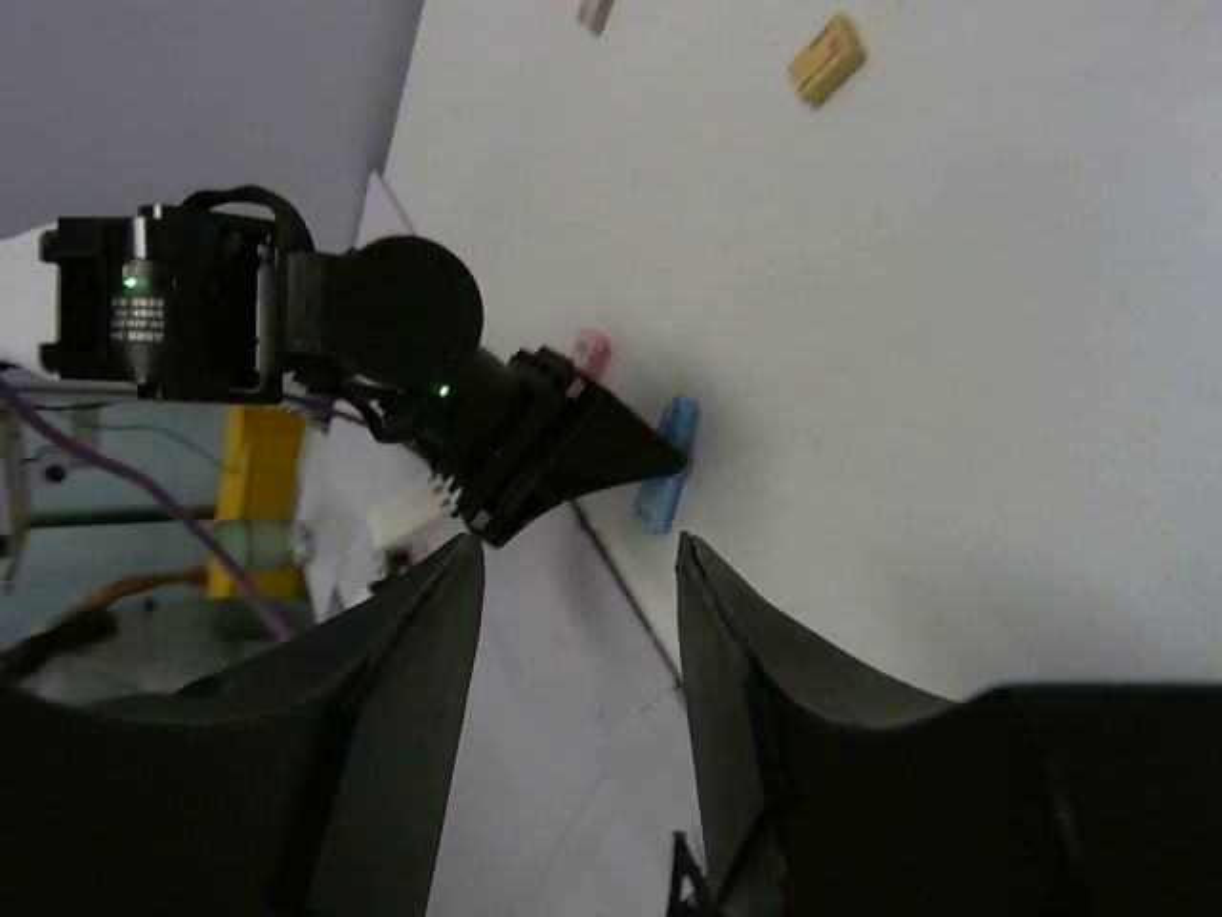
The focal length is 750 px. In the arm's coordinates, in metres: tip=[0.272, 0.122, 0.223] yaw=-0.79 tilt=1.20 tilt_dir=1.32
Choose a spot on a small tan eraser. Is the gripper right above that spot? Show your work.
Small tan eraser: pixel (833, 56)
Spot straight below the gripper: (1042, 531)
Offset right in the image ~ -0.079 m
Offset up in the image ~ 0.212 m
Image right, in the arm's axes = (cos(yaw), sin(yaw)) = (cos(-0.79), sin(-0.79)) = (0.704, -0.710)
Image up, in the arm's axes = (-sin(yaw), cos(yaw)) = (0.710, 0.704)
Move = offset right * image right + offset up * image up = -0.079 * (0.704, -0.710) + 0.212 * (0.710, 0.704) = (0.095, 0.205) m
New position = tip + move = (0.272, 0.122) + (0.095, 0.205) = (0.367, 0.327) m
Length of the move = sqrt(0.095**2 + 0.205**2) = 0.226 m
Lined up (within 0.02 m)? 0.226 >= 0.02, so no
